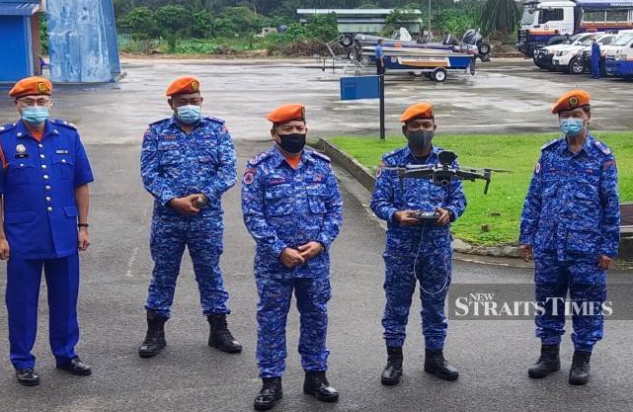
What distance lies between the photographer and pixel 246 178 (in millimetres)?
5059

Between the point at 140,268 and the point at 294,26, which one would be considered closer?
the point at 140,268

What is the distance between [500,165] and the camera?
1271cm

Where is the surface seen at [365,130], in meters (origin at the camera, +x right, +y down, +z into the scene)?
(0.97, -1.48, 17.19)

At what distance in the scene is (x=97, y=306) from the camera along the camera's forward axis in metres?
6.84

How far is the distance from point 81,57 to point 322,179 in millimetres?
27324

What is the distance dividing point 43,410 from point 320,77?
2990 centimetres

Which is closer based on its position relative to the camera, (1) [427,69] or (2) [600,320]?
(2) [600,320]

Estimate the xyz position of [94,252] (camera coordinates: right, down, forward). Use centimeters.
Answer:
(-218, 45, 850)

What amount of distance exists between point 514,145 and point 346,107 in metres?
7.71

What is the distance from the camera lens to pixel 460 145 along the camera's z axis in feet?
48.0

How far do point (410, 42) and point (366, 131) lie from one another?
60.6 feet

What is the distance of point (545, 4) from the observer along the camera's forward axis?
45.8 m

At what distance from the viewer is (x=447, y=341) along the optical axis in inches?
243

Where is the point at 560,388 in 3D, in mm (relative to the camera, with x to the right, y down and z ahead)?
(1478, 1107, 5312)

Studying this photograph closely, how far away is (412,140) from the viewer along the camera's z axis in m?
5.29

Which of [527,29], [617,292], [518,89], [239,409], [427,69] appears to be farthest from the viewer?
[527,29]

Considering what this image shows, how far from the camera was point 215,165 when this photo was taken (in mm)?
5863

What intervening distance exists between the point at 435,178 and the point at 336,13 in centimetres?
6664

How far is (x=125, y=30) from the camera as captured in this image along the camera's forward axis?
66.3m

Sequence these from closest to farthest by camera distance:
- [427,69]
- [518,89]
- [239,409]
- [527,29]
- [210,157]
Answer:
[239,409] → [210,157] → [518,89] → [427,69] → [527,29]

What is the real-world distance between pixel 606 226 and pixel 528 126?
1313cm

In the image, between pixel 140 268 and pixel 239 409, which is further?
pixel 140 268
